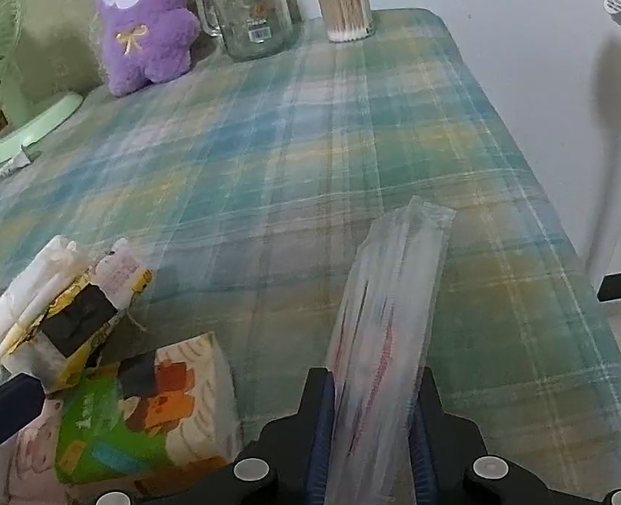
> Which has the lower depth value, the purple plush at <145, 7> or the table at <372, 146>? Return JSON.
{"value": "table"}
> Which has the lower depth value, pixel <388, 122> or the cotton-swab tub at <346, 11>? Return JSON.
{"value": "pixel <388, 122>"}
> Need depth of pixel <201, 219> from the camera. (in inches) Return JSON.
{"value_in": 10.3}
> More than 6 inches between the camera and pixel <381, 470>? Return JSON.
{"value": false}
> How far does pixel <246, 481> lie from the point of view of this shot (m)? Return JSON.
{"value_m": 0.075}
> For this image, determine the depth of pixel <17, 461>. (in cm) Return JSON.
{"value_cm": 15.5}
